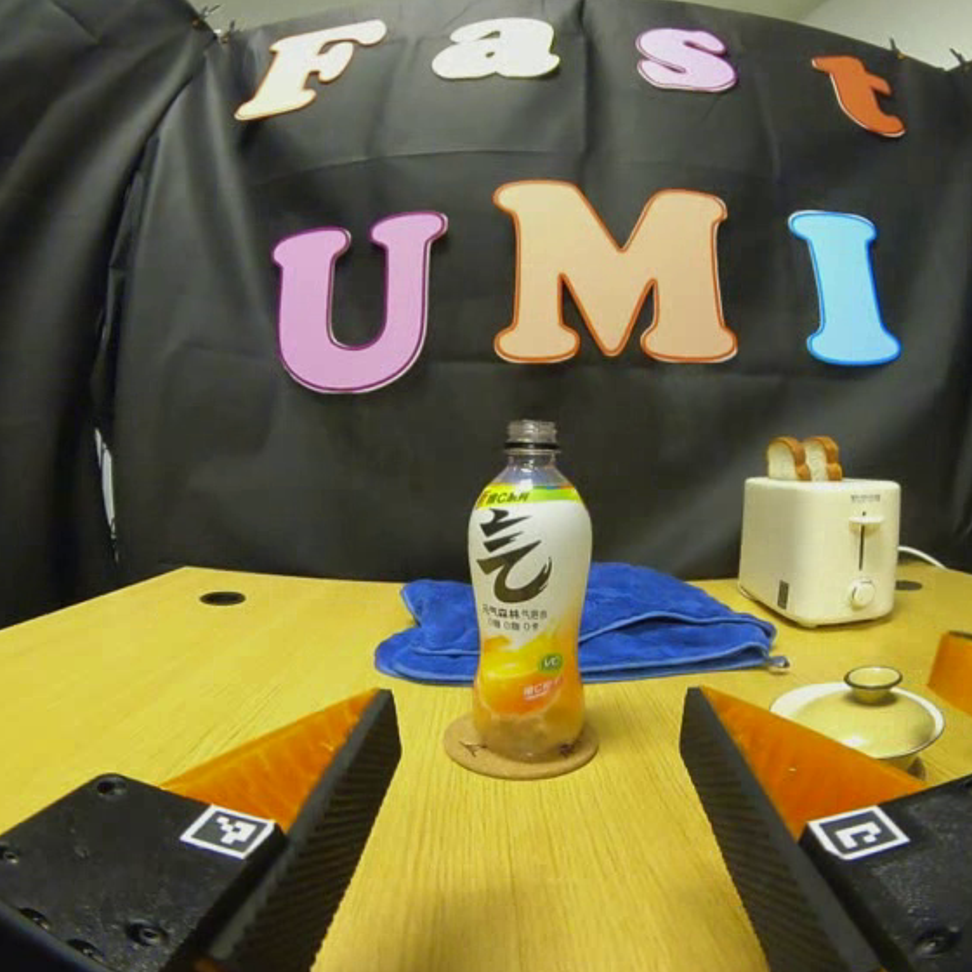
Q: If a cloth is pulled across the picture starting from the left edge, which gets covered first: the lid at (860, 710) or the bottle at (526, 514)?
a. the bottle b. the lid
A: a.
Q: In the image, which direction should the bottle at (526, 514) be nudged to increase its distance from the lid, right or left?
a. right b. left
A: b.
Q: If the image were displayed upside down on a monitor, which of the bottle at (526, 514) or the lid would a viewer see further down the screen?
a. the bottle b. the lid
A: a.
